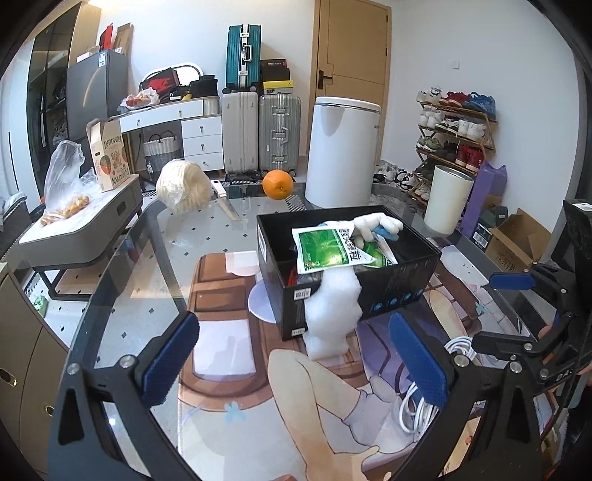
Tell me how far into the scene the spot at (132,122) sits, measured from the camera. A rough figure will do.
133 cm
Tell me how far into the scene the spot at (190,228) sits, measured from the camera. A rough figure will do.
37 cm
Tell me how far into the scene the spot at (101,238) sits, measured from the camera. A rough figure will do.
64 cm
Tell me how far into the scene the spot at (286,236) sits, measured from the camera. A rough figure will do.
28 cm
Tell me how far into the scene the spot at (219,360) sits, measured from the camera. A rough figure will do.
18 cm
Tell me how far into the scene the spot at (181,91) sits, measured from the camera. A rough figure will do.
142 cm
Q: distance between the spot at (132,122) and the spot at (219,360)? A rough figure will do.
208 cm
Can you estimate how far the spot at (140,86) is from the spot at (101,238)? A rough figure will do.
182 cm
